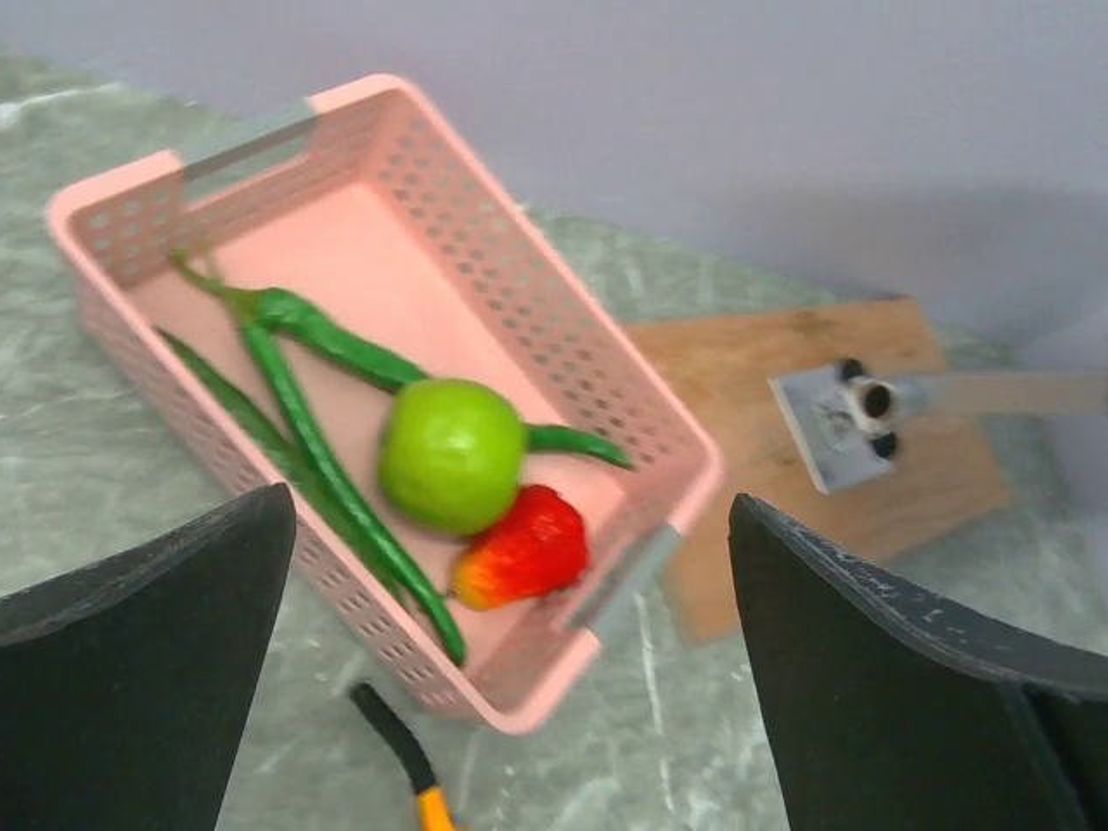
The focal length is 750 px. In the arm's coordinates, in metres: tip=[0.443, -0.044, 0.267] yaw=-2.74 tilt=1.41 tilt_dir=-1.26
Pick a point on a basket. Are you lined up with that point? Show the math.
Basket: at (373, 220)
Going straight down, the gripper lands at: (261, 683)
Offset right in the picture ≈ 0.014 m
Offset up in the picture ≈ 0.278 m
Picture right, in the arm's axes = (cos(yaw), sin(yaw)) = (cos(-2.74), sin(-2.74)) = (-0.920, -0.391)
Picture up, in the arm's axes = (-sin(yaw), cos(yaw)) = (0.391, -0.920)
Move = offset right × picture right + offset up × picture up = 0.014 × (-0.920, -0.391) + 0.278 × (0.391, -0.920) = (0.096, -0.261) m
Target = tip + move = (0.443, -0.044) + (0.096, -0.261) = (0.539, -0.305) m
Length of the move = √(0.096² + (-0.261)²) = 0.278 m
Lined up (within 0.02 m)? 0.278 ≥ 0.02, so no
